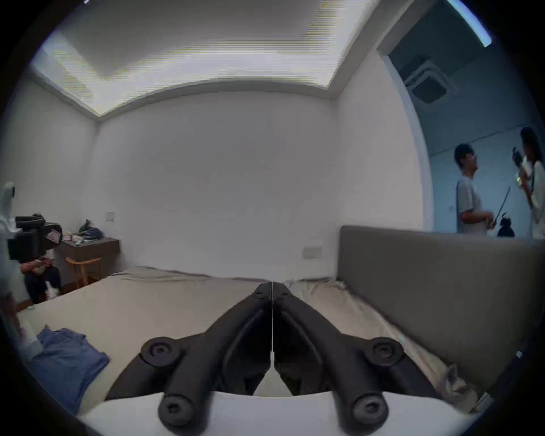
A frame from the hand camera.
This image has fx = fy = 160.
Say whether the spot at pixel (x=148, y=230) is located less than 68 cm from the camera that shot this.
No
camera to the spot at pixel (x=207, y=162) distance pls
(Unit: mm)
Roughly 1307 mm from the viewpoint.
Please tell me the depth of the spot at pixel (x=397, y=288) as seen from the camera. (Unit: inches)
I'd say 23.2 in.
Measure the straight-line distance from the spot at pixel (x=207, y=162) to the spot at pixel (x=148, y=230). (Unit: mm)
That's roughly 875 mm.
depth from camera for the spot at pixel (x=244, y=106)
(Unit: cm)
Roughly 132.6 cm.
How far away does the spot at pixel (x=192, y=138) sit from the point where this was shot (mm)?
The camera is 1296 mm from the spot at pixel (x=192, y=138).
